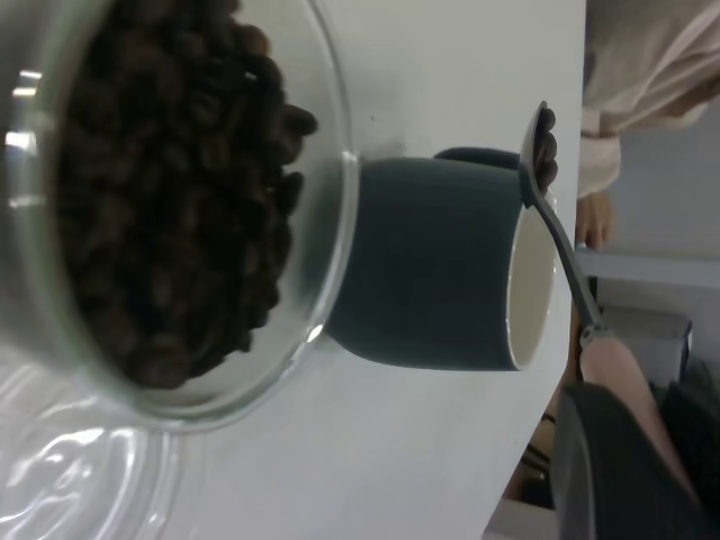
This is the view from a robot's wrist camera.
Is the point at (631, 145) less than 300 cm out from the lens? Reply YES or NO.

YES

